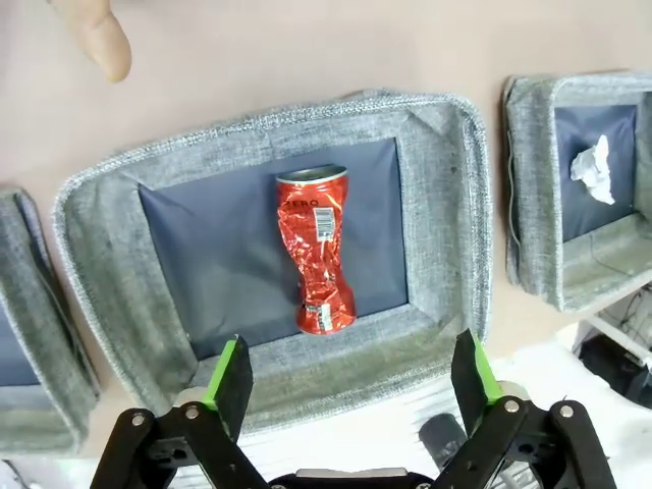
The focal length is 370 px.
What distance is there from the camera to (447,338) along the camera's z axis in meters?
0.325

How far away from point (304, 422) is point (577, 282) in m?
0.315

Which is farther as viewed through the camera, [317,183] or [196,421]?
[317,183]

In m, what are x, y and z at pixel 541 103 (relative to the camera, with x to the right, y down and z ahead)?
(0.172, -0.120, 0.251)

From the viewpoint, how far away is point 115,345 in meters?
0.218

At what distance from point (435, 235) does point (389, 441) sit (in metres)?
0.484

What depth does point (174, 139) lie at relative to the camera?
180 mm

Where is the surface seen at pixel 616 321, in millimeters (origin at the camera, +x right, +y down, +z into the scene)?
(1907, 472, 1903)

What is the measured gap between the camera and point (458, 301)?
0.308 m

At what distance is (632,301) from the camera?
1903 millimetres

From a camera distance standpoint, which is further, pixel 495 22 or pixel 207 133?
pixel 495 22

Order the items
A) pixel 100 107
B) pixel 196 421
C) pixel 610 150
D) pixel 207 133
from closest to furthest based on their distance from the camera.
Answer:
1. pixel 196 421
2. pixel 207 133
3. pixel 100 107
4. pixel 610 150

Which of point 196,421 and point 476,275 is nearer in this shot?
point 196,421

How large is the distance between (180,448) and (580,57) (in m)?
0.476

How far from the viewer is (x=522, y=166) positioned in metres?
0.294

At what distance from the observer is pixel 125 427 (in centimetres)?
8.8

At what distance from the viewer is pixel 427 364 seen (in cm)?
30.1

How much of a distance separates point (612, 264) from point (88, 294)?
20.14 inches

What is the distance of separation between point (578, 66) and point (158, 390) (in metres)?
0.525

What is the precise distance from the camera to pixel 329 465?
607 millimetres

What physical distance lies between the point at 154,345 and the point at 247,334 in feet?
0.272

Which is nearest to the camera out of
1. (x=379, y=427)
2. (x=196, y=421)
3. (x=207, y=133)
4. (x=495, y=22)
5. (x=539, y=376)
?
(x=196, y=421)

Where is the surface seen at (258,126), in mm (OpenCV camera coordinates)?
(-39, -67, 190)
